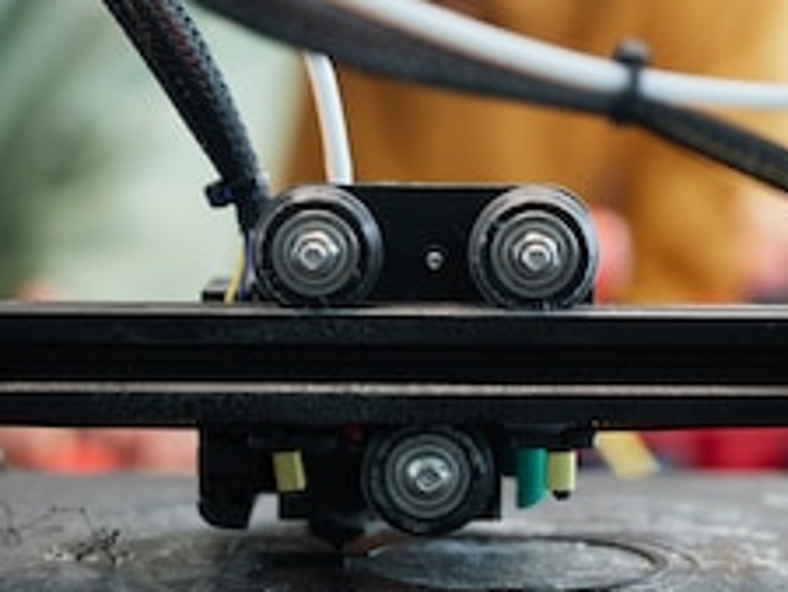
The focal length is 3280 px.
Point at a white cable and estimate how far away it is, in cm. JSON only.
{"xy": [436, 15], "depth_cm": 54.9}
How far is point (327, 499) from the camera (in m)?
0.63
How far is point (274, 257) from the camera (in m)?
0.61
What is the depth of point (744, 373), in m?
0.62
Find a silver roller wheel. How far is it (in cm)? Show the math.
Location: (429, 478)
Edge pixels: (362, 478), (495, 481)
Apparent size = √((495 - 362)² + (481 - 478)²) = 133 px
Actual size ≈ 2.5 cm
Distance from the camera = focal length · actual size / apparent size = 3280 · 2.5 / 133 = 61.7 cm
